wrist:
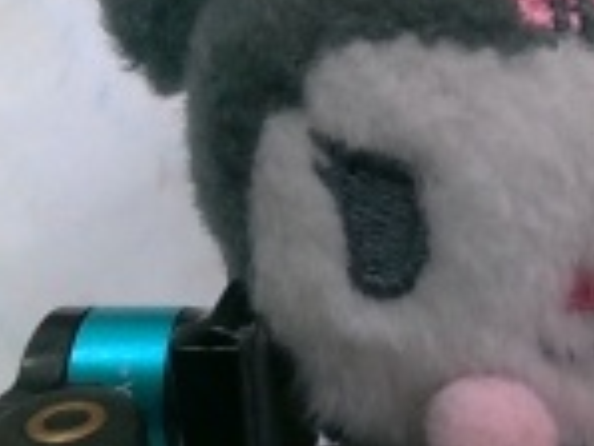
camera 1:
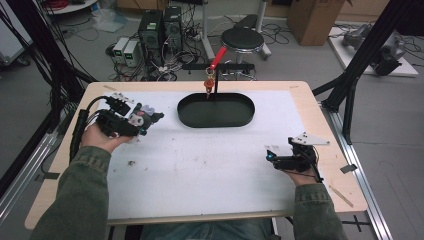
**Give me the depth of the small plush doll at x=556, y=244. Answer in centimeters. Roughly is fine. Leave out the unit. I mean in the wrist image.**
5

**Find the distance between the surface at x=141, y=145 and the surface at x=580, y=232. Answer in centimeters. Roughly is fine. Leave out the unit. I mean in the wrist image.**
20

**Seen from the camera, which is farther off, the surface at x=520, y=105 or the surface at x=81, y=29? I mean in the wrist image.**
surface at x=81, y=29

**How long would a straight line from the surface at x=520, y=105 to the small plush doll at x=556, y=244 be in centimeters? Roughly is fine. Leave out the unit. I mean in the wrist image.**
1

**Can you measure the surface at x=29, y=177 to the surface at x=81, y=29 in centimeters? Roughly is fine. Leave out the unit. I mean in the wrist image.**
5

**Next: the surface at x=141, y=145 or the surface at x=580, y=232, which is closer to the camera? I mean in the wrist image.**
surface at x=580, y=232

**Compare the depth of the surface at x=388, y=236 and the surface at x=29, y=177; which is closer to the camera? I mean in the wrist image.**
surface at x=388, y=236

